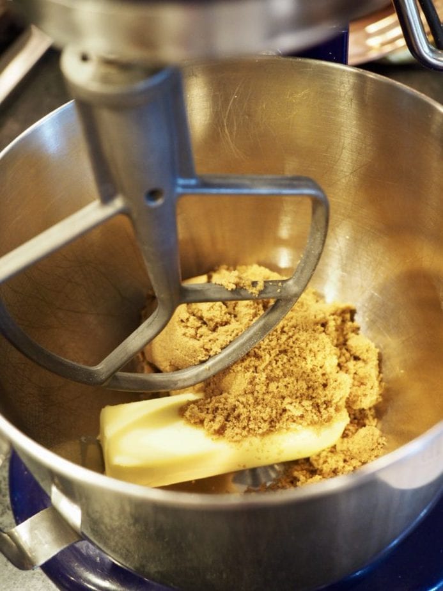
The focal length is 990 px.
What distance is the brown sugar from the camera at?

0.503 metres

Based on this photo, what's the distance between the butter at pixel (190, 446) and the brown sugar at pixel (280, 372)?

0.062 metres

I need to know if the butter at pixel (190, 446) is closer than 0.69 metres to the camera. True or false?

true

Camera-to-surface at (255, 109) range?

0.517 metres

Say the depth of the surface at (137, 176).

0.357 metres

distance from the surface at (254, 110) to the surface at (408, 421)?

0.178 metres

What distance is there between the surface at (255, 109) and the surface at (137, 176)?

0.176 metres

